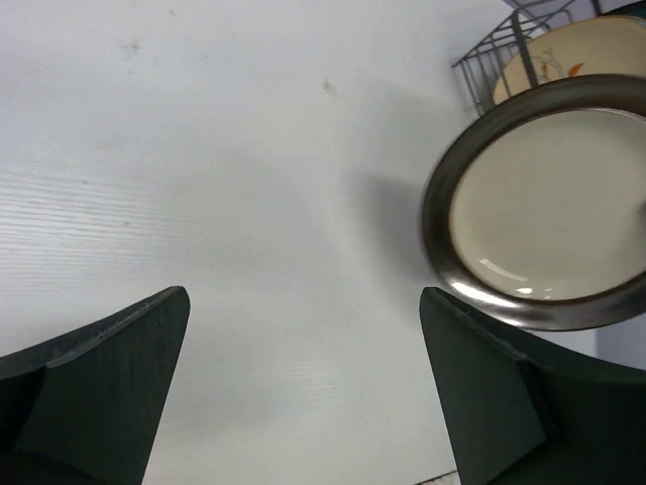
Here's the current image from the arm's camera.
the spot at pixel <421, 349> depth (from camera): 47.2 centimeters
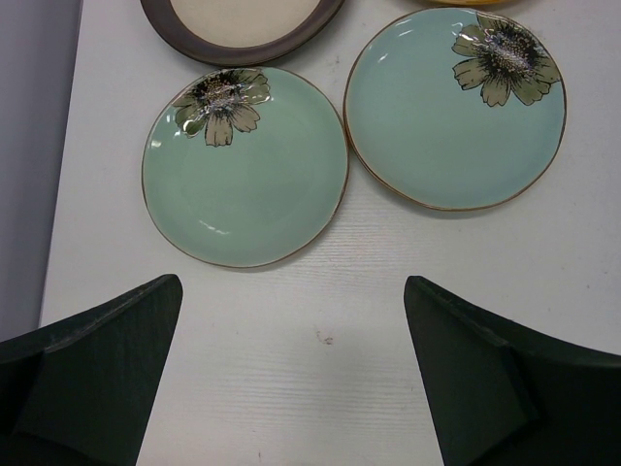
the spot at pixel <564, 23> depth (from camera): 36.2 centimeters
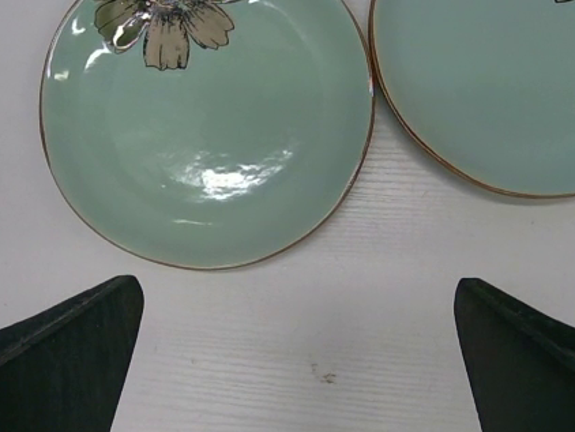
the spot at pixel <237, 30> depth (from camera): 32.9 centimeters
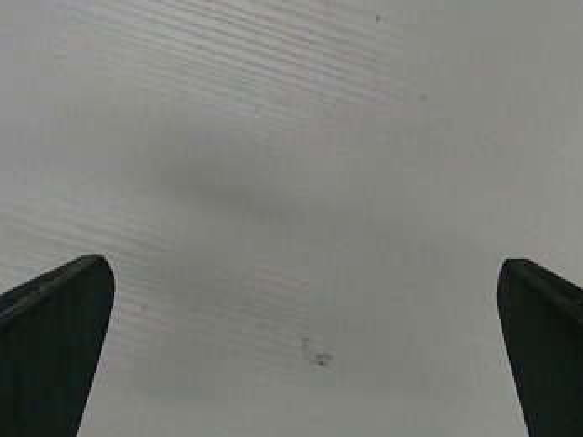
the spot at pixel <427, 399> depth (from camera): 31.9 centimeters
